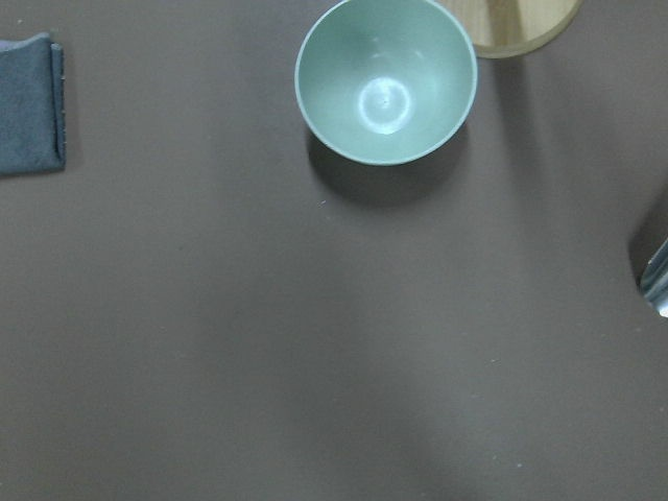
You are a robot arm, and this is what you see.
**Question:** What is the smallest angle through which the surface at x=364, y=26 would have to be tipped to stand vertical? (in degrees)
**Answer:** 32

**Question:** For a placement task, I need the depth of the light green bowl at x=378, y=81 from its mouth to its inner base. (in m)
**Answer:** 0.05

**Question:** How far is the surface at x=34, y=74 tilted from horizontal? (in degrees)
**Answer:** 3

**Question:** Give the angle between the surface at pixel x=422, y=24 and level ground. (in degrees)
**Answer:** 59

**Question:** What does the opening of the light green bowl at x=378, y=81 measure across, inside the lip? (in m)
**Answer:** 0.13

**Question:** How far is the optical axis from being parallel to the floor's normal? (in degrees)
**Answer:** 8

